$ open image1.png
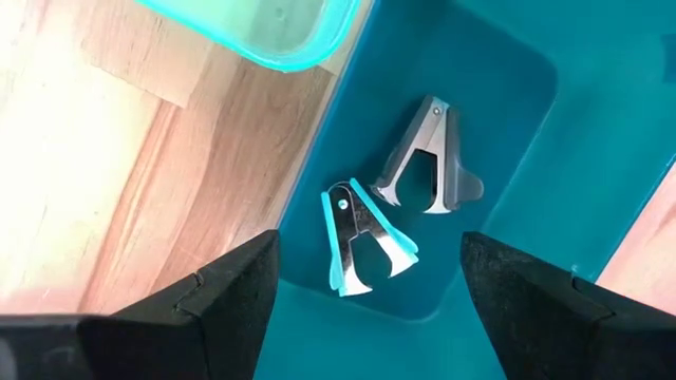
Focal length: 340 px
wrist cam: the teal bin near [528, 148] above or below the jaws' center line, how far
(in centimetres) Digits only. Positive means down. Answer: -1.4
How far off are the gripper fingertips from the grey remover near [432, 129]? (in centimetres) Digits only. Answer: 8.1
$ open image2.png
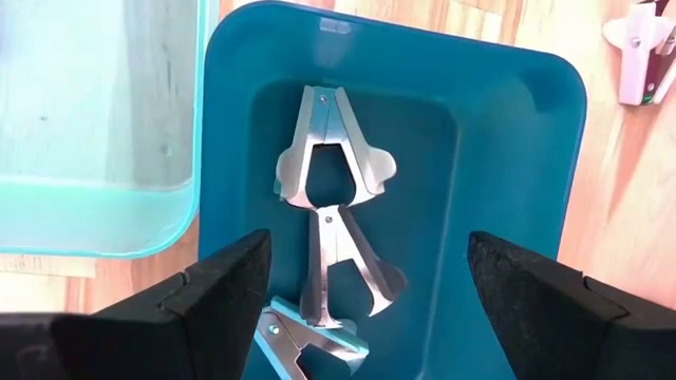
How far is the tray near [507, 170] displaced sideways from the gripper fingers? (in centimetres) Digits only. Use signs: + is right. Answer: 6.5
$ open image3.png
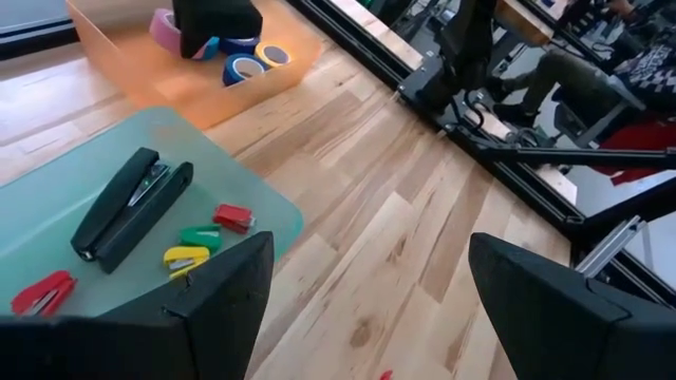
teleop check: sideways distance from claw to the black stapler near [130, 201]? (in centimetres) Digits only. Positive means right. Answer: -20.4
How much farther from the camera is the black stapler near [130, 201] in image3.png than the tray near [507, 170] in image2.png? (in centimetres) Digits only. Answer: 15.9
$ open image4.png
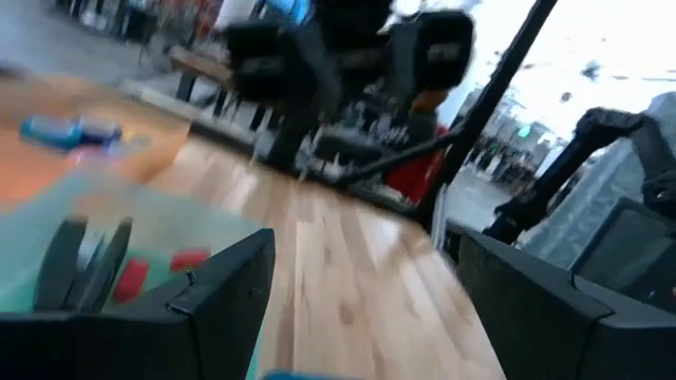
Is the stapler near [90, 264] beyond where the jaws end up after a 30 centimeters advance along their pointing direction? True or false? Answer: false
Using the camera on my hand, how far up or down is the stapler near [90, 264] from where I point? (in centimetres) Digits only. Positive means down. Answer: 8.9
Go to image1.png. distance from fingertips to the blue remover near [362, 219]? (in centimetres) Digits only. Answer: 6.1
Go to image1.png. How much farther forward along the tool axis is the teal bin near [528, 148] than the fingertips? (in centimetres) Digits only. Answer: 9.2
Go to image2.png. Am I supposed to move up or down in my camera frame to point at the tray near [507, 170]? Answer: up
